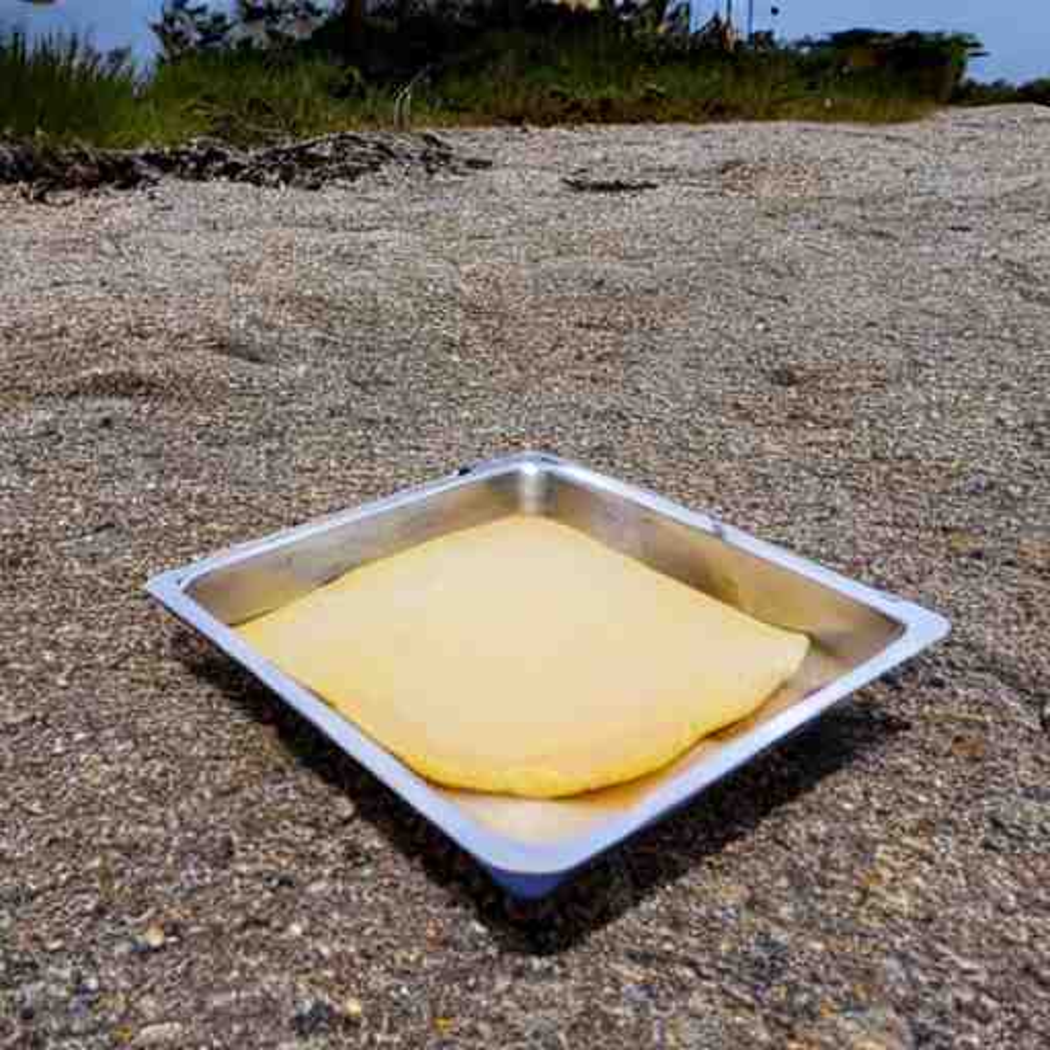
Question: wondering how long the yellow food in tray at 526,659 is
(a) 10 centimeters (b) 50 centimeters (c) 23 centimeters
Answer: c

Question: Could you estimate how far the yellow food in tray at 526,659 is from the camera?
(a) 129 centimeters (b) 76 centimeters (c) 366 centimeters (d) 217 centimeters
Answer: b

